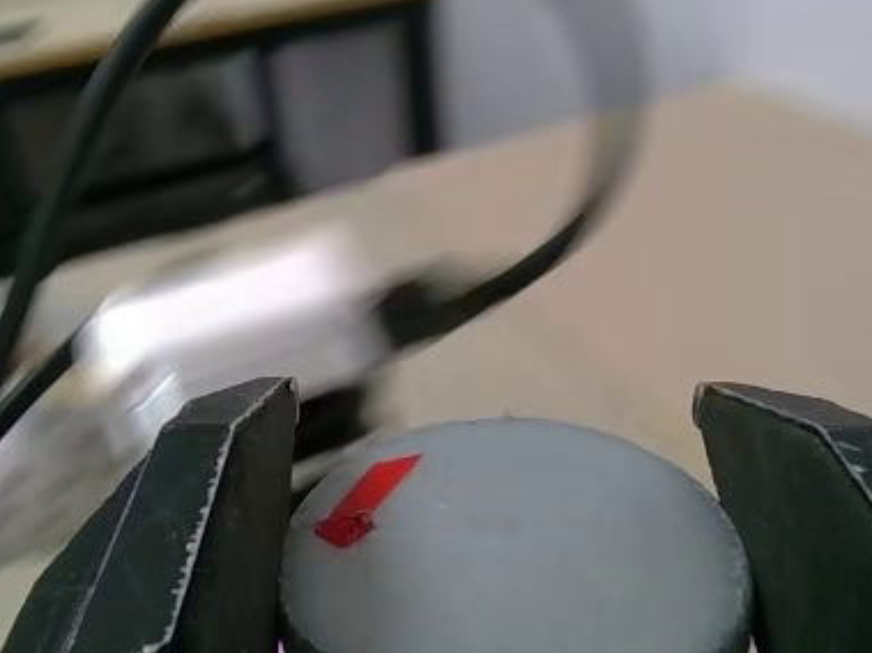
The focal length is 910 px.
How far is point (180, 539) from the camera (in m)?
0.065
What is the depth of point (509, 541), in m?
0.093
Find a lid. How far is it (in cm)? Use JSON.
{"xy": [507, 615], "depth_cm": 8.4}
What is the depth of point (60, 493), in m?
0.242
